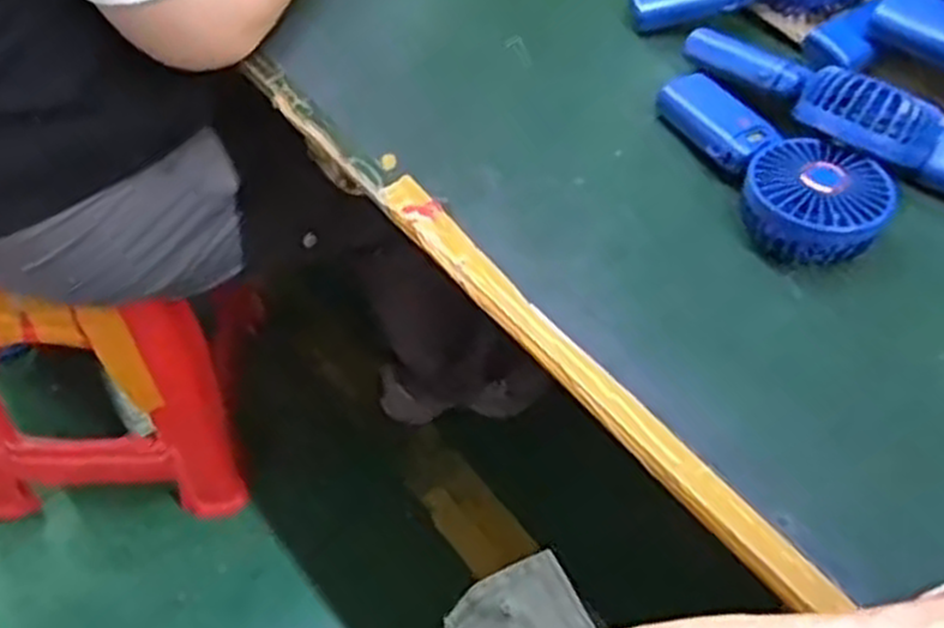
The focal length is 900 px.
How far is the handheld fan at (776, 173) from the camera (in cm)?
61.2
